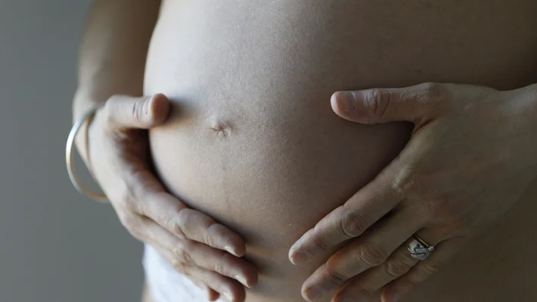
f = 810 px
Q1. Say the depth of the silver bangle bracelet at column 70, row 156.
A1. Around 23.6 in.

